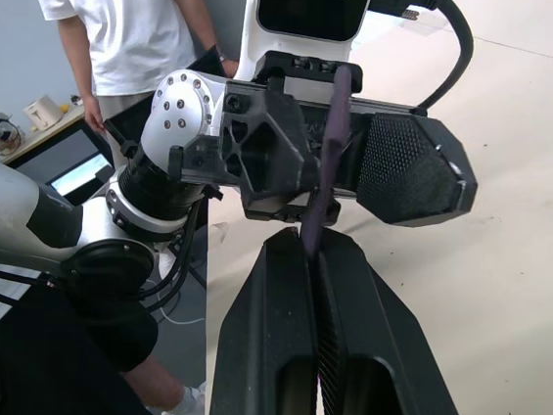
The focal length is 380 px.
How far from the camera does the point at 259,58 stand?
14.9 cm

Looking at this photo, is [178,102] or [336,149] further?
[178,102]

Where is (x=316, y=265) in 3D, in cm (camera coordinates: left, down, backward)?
(-0.8, 1.2, -7.9)

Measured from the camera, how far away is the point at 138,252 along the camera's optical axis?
0.987ft

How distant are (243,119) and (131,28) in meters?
1.150

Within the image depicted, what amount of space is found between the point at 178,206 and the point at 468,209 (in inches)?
9.11

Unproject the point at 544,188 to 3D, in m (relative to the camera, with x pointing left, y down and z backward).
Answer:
(-0.185, -0.013, -0.264)

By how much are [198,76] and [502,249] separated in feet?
0.725

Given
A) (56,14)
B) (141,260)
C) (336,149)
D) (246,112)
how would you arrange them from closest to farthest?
(336,149), (246,112), (141,260), (56,14)

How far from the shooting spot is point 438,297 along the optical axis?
0.241 metres

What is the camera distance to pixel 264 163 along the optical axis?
0.099m

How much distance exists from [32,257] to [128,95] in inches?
39.72

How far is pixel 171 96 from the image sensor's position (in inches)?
9.38

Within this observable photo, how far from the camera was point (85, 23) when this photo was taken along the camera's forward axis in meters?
1.065

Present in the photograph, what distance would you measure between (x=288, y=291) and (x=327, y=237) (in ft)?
0.061

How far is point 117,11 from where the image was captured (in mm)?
1041

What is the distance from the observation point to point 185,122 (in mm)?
236

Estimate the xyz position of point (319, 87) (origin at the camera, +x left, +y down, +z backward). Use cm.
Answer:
(-1.6, -4.5, -14.2)

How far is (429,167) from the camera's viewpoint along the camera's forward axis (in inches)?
3.42

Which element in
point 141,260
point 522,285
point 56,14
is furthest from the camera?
point 56,14

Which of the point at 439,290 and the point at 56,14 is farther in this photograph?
the point at 56,14

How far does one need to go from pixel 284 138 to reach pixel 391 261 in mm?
216

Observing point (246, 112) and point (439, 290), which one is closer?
point (246, 112)
